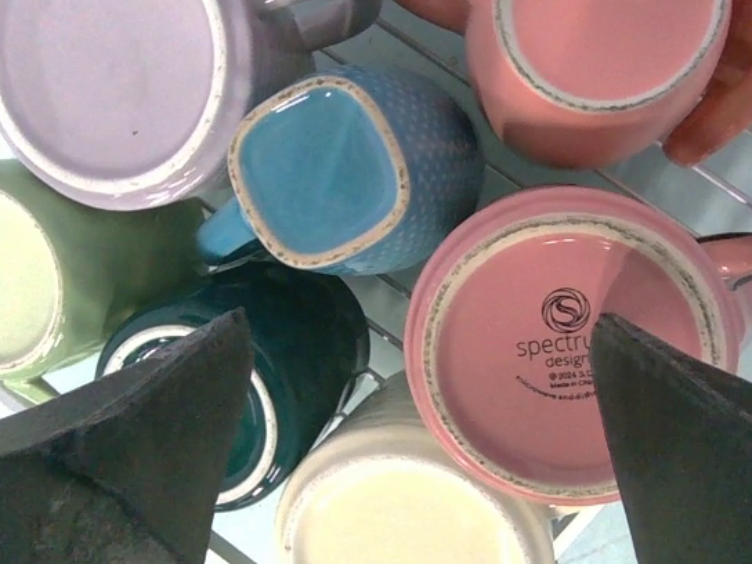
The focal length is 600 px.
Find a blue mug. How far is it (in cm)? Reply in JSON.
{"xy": [357, 162], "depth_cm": 16.6}
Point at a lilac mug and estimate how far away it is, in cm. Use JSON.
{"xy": [141, 39], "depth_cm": 19.1}
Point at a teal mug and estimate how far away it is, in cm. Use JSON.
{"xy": [304, 314], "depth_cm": 23.7}
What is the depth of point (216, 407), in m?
0.12
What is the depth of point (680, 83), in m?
0.15
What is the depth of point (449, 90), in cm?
30.2
